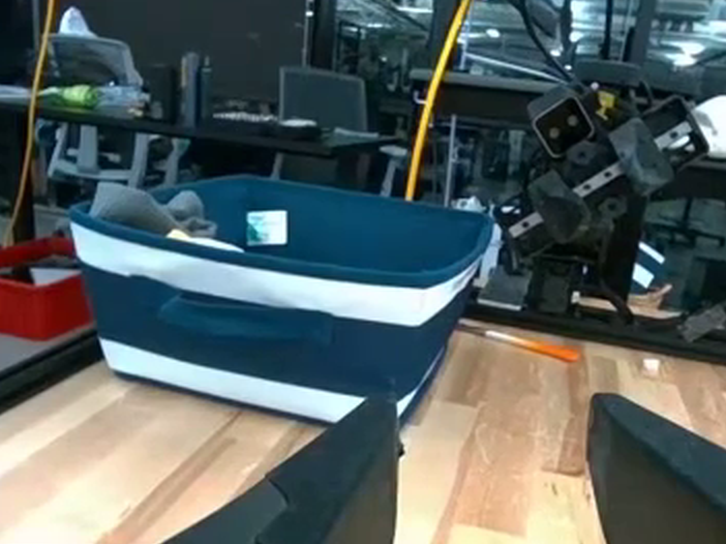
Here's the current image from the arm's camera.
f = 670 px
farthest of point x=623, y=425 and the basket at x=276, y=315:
basket at x=276, y=315
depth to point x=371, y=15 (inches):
112.3
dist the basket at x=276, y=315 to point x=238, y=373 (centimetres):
6.6
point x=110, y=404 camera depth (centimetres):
51.3
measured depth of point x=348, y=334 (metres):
0.460
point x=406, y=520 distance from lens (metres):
0.384
